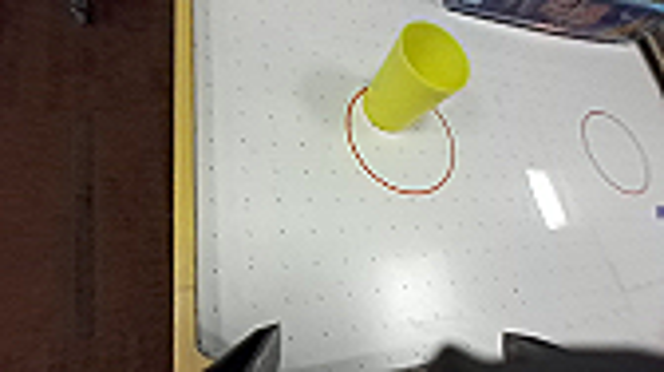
- Tell me how far into the scene the spot at (393, 354) sits, measured from the camera.
- 28 centimeters
- which of the spot at (602, 148) and the spot at (432, 247) does the camera see from farther away
- the spot at (602, 148)
- At what distance from the camera does the spot at (452, 172) appear?
- 37 centimeters
- Of the spot at (397, 180) and the spot at (183, 116), which sits deeper in the scene?
- the spot at (397, 180)
- In this picture, how far from the camera is the spot at (539, 108)?
- 46 centimeters
